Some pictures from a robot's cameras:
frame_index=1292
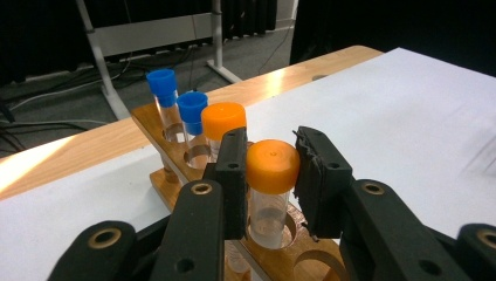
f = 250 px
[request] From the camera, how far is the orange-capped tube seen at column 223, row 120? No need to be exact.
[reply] ~114 mm
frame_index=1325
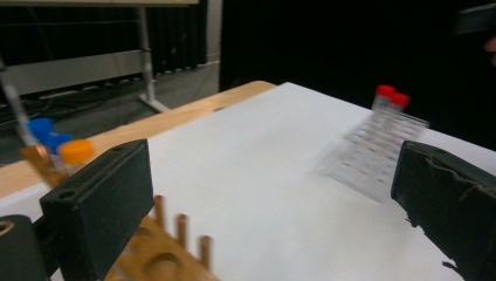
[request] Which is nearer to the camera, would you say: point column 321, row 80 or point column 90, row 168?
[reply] point column 90, row 168
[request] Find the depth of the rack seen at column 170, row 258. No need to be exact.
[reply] ~163 mm
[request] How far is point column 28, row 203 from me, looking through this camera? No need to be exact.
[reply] ~292 mm
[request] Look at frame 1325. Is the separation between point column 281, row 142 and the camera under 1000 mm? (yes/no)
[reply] yes
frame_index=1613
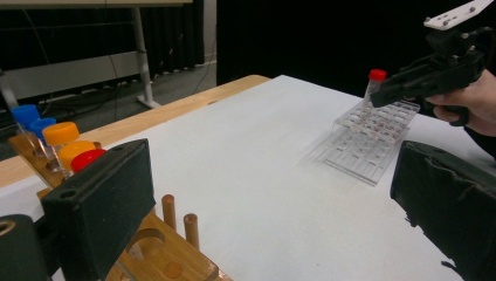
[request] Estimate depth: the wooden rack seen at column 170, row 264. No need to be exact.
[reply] ~146 mm
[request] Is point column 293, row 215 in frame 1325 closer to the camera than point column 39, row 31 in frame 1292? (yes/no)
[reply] yes
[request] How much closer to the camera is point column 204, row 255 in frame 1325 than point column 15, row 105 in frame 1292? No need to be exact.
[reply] 1240 mm
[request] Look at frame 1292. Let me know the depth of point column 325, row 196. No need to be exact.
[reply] ~74 mm
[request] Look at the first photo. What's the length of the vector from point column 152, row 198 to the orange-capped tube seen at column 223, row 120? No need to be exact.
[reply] ~155 mm
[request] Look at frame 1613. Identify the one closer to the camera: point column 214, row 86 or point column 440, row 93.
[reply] point column 440, row 93
